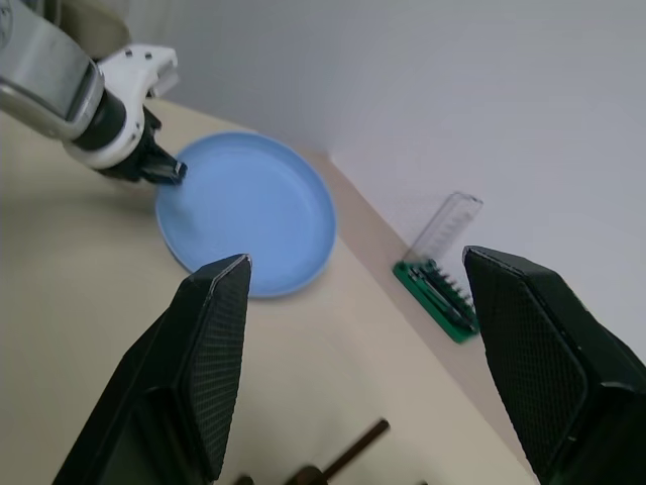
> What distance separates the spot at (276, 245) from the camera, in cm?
43.5 cm
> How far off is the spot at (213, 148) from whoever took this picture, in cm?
43.1 cm
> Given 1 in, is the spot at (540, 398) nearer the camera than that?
No
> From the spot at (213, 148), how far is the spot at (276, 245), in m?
0.125 m
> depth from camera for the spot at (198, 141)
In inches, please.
16.4 in
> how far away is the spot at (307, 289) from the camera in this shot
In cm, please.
44.8 cm
